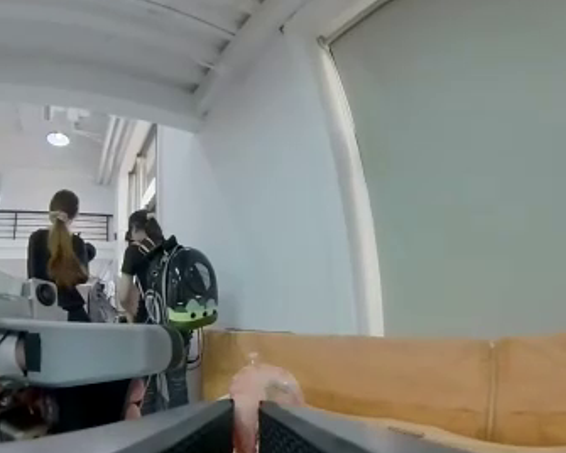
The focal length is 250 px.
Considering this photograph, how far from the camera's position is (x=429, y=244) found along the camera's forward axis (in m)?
0.953

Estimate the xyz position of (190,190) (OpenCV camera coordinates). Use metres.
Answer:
(-0.808, -0.339, 2.186)

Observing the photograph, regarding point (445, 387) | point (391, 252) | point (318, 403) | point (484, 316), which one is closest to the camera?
point (445, 387)

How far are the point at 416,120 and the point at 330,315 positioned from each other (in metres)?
0.906

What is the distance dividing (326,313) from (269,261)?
436 millimetres

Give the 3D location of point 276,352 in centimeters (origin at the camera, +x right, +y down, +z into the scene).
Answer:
(-2.4, 59.4, 111.2)

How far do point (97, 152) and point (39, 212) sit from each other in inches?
78.03

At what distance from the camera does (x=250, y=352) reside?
1.241 meters

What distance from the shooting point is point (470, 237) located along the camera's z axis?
2.783 feet

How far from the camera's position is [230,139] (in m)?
1.763

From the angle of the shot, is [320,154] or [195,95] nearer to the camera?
[320,154]

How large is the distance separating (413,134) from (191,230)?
1.717 m

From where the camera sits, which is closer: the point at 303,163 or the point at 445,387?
the point at 445,387

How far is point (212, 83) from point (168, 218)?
1.406 metres

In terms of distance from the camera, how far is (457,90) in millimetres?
934

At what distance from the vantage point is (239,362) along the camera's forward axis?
1.297 meters

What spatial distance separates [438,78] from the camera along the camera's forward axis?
992mm

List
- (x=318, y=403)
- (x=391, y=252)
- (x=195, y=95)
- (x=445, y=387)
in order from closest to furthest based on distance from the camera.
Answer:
(x=445, y=387), (x=318, y=403), (x=391, y=252), (x=195, y=95)

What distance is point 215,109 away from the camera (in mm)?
2003

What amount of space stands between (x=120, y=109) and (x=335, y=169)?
5.378 feet

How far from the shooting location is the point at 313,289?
3.557 ft

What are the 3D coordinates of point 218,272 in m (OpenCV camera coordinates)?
(-0.437, 0.309, 1.677)

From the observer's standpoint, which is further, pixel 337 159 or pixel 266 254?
pixel 266 254
